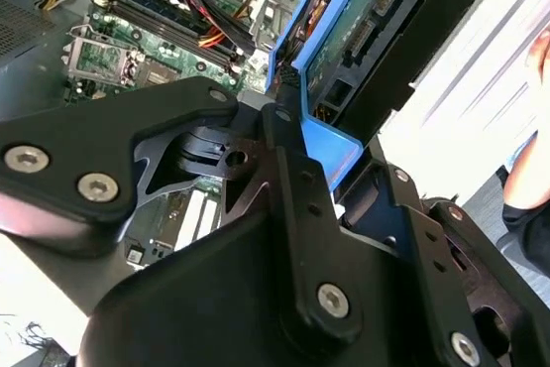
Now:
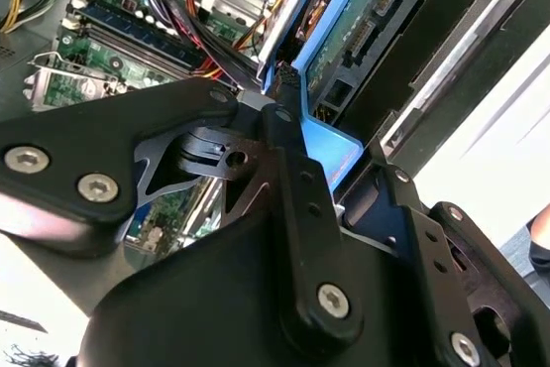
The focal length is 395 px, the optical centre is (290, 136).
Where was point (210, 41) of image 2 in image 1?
[214, 11]
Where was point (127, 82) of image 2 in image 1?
[145, 52]
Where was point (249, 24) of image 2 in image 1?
[244, 0]
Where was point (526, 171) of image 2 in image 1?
[486, 128]
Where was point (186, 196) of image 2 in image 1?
hidden
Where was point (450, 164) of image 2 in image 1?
[419, 122]
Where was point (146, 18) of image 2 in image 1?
out of view
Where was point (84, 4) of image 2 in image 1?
out of view
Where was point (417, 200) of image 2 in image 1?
on the gripper
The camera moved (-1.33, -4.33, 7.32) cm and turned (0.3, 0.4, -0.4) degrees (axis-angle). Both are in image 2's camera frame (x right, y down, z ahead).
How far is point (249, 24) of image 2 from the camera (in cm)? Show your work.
Match in image 1: (244, 0)
Lens distortion: small
Corrected for the turn = (244, 0) rotated by (-0.3, -0.4, 0.4) degrees = (242, 2)
Parallax in y = 2 - 24 = -22 px
Pixels from centre = 2 - 136 = -134 px
Depth = (focal length * move down - pixels from centre * move ahead) / parallax = (395 * (-4.33) - (-134) * 7.32) / (-22) = (-1710.35 - (-980.88)) / (-22) = -729.47 / (-22) = 33.2 cm
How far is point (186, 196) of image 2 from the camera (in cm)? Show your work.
Match in image 1: hidden, so can't triangulate
Depth by eye ≈ 42.9 cm
